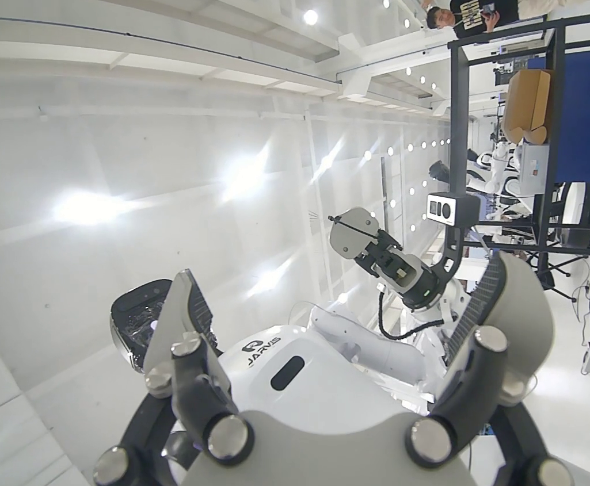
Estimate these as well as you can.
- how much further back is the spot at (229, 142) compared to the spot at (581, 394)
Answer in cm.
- My estimate is 195 cm.
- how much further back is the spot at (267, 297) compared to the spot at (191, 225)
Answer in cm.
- My estimate is 77 cm.
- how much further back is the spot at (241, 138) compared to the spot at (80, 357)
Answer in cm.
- My estimate is 77 cm.
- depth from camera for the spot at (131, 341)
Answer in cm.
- Looks like 57 cm.
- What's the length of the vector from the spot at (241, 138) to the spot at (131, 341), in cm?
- I get 364 cm.
